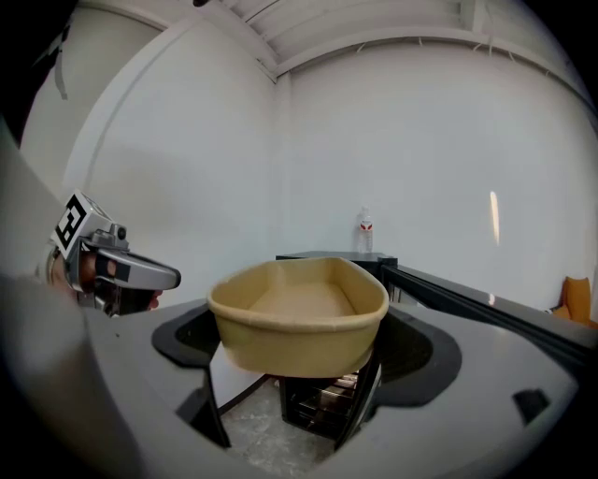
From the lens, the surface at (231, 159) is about 27.2 in away.
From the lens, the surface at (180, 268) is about 18.8 in away.
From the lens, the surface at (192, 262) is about 20.7 in away.
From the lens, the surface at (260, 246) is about 34.7 in away.
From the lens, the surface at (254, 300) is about 5.5 in away.
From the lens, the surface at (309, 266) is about 7.7 in away.
